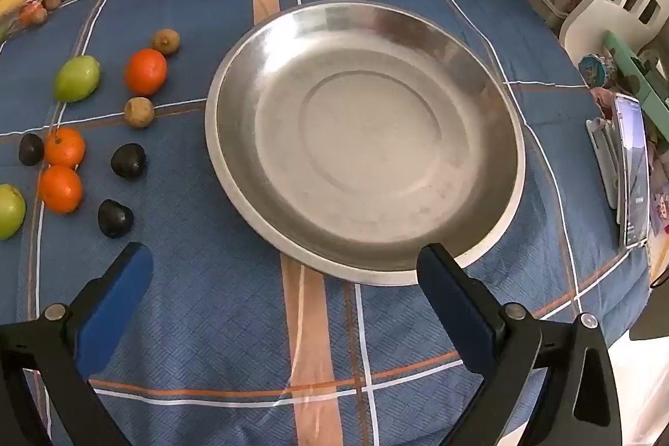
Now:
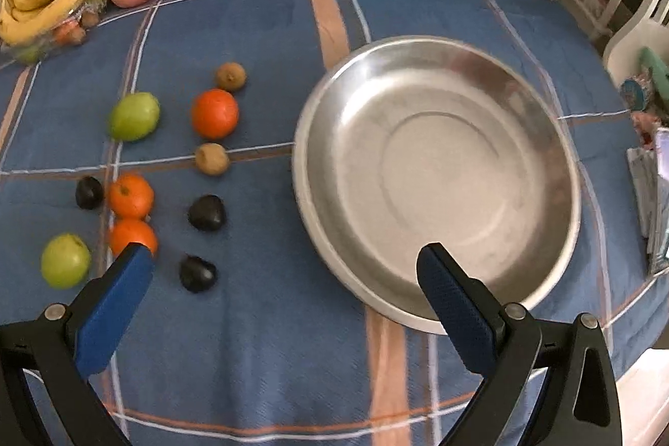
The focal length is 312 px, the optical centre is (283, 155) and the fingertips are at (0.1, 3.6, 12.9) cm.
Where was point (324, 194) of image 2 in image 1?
[237, 144]
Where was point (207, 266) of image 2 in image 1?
[122, 209]
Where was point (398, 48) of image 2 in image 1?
[323, 10]
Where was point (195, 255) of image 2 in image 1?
[111, 199]
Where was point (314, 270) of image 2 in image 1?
[227, 217]
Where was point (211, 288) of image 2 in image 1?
[127, 233]
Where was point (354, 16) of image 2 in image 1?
out of view
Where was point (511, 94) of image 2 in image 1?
[447, 55]
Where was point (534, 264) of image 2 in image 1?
[474, 220]
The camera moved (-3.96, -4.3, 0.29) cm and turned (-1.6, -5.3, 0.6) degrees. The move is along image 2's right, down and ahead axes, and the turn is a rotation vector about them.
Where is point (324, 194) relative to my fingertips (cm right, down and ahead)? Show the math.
Match in image 1: (237, 144)
Lens distortion: small
Without the rotation = (237, 144) rotated by (1.6, 5.3, -0.6) degrees = (266, 136)
Shift in x = 266 - 324 = -58 px
Pixels from centre = 266 - 283 = -17 px
Depth = (focal length * move right - pixels from centre * move ahead) / shift = (312 * (-3.96) - (-17) * 0.29) / (-58) = (-1235.52 - (-4.93)) / (-58) = -1230.59 / (-58) = 21.2 cm
Right of the camera = (x - centre x) * depth / focal length = (324 - 283) * 21.2 / 312 = 2.8 cm
Down from the camera = (y - centre y) * depth / focal length = (194 - 155) * 21.2 / 312 = 2.6 cm
From the fingertips = (right, down, depth) - fingertips = (2.8, 2.6, 21.2) - (0.1, 3.6, 12.9) = (2.7, -1.0, 8.3) cm
Between the fingers? no
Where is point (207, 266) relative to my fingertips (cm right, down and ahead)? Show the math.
Match in image 1: (122, 209)
Lens distortion: large, but it has little effect on this depth
Without the rotation = (122, 209) rotated by (1.6, 5.3, -0.6) degrees = (158, 199)
Shift in y = 199 - 266 = -67 px
Pixels from centre = 199 - 155 = 44 px
Depth = (focal length * move down - pixels from centre * move ahead) / shift = (312 * (-4.3) - 44 * 0.29) / (-67) = (-1341.6 - 12.76) / (-67) = -1354.36 / (-67) = 20.2 cm
Right of the camera ≈ -5.3 cm
Down from the camera ≈ 7.7 cm
From the fingertips = (right, down, depth) - fingertips = (-5.3, 7.7, 20.2) - (0.1, 3.6, 12.9) = (-5.4, 4.1, 7.3) cm
Between the fingers? no
